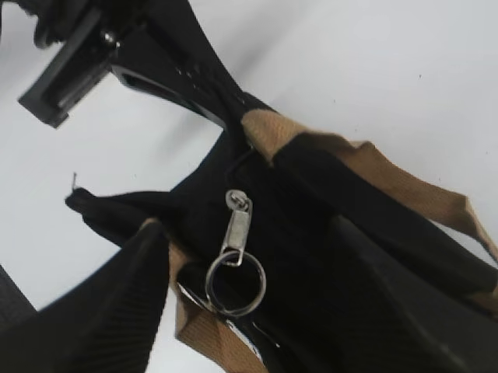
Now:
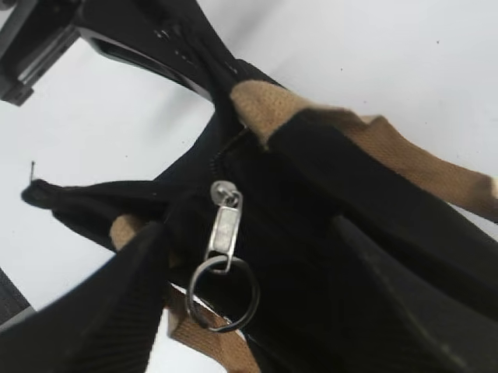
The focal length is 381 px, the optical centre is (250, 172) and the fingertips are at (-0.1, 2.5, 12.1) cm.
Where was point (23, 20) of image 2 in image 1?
[67, 58]
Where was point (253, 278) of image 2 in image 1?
[260, 269]
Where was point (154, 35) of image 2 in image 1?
[176, 72]
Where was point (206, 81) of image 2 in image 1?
[219, 110]
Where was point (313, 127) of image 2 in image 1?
[309, 148]
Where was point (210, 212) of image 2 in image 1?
[224, 215]
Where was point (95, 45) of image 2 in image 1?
[123, 79]
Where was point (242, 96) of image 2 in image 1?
[251, 122]
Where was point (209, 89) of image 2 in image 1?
[222, 116]
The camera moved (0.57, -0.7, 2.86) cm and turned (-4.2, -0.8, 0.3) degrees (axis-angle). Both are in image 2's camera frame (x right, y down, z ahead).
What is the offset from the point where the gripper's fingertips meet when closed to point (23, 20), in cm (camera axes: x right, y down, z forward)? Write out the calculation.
Match in image 1: (67, 58)
Lens distortion: small
Without the rotation = (67, 58) rotated by (4.2, 0.8, -0.3) degrees = (68, 29)
Disparity in x = 68 - 23 = 45 px
Pixels from centre = 68 - 250 = -182 px
Depth = (focal length · move right - pixels from centre · move ahead) / disparity = (381 · 0.57 - (-182) · 2.86) / 45 = (217.17 - (-520.52)) / 45 = 737.69 / 45 = 16.4 cm
Right of the camera = (x - centre x) · depth / focal length = (23 - 250) · 16.4 / 381 = -9.8 cm
Down from the camera = (y - centre y) · depth / focal length = (20 - 172) · 16.4 / 381 = -6.5 cm
Offset = (right, down, depth) - fingertips = (-9.8, -6.5, 16.4) - (-0.1, 2.5, 12.1) = (-9.7, -9.0, 4.3) cm
Would the fingertips close on that exact spot? no
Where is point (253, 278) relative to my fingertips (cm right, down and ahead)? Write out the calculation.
Match in image 1: (260, 269)
Lens distortion: small
Without the rotation = (260, 269) rotated by (4.2, 0.8, -0.3) degrees = (266, 240)
Disparity in y = 240 - 278 = -38 px
Pixels from centre = 240 - 172 = 68 px
Depth = (focal length · move down - pixels from centre · move ahead) / disparity = (381 · (-0.7) - 68 · 2.86) / (-38) = (-266.7 - 194.48) / (-38) = -461.18 / (-38) = 12.1 cm
Right of the camera = (x - centre x) · depth / focal length = (253 - 250) · 12.1 / 381 = 0.1 cm
Down from the camera = (y - centre y) · depth / focal length = (278 - 172) · 12.1 / 381 = 3.4 cm
Offset = (right, down, depth) - fingertips = (0.1, 3.4, 12.1) - (-0.1, 2.5, 12.1) = (0.2, 0.9, 0.0) cm
Would the fingertips close on that exact spot? yes
